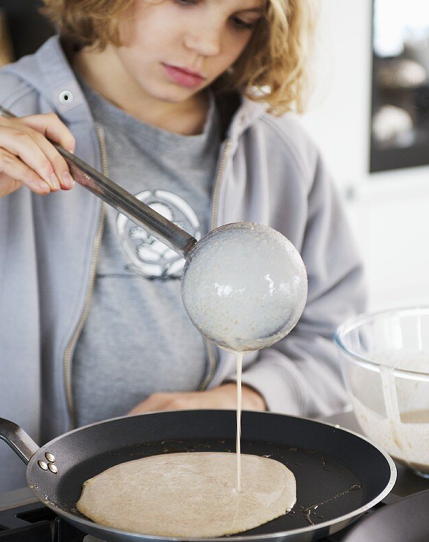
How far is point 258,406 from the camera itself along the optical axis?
1197 millimetres

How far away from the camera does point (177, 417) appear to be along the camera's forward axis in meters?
0.92

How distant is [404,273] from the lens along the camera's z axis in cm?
290

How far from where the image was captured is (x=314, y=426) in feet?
2.90

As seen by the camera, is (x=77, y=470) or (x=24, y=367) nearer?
(x=77, y=470)

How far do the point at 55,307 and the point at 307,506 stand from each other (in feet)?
1.80

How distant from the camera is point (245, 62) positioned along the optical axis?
4.42 feet

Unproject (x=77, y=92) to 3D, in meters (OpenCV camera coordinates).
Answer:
(-0.18, -0.24, 1.20)

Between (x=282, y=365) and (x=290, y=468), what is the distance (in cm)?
43

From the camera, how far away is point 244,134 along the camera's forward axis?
4.49 ft

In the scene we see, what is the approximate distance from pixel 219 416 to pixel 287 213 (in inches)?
20.9

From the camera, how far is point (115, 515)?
2.42 feet

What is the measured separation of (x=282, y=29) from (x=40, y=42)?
109cm

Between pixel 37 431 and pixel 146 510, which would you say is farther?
pixel 37 431

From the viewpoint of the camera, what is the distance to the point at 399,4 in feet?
9.34

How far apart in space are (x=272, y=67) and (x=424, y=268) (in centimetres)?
178

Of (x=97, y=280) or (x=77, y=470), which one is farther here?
(x=97, y=280)

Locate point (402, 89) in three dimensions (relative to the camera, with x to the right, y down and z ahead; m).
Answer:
(0.62, -0.60, 2.97)

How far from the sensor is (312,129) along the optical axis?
2.56 meters

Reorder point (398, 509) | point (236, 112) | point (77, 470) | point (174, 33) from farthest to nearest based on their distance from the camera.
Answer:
point (236, 112)
point (174, 33)
point (77, 470)
point (398, 509)

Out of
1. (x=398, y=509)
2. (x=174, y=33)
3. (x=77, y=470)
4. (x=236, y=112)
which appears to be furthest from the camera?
(x=236, y=112)

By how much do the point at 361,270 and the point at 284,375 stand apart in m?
0.26

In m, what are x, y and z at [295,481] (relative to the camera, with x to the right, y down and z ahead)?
(0.07, 0.19, 0.82)
